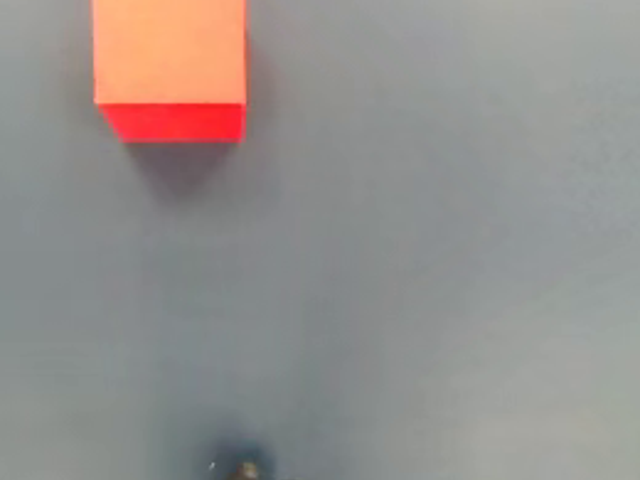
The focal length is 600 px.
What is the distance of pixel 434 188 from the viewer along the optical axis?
156 millimetres

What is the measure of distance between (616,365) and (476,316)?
0.122ft

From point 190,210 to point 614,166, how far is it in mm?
103

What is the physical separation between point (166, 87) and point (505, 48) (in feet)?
0.288

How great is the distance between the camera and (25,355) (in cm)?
13.5

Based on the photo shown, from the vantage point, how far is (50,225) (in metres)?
0.140

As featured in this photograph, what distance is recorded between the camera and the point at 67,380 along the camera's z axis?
0.445 feet

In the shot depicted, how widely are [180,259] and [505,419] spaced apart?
89mm

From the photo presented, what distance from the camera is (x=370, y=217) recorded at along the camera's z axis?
0.153m

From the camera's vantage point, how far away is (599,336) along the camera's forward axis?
6.20 inches

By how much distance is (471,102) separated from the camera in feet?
0.522

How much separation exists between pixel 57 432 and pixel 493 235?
0.116 metres

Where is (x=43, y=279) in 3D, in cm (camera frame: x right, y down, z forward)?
(-6.6, 0.9, 13.8)

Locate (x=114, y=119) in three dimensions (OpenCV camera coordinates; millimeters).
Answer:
(-41, -23, 122)

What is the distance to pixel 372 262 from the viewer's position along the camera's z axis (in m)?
0.151

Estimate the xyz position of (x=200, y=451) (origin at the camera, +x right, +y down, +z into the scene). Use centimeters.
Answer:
(-2.9, 5.2, 13.8)

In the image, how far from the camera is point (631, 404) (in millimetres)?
157

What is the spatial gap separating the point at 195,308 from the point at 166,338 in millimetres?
10
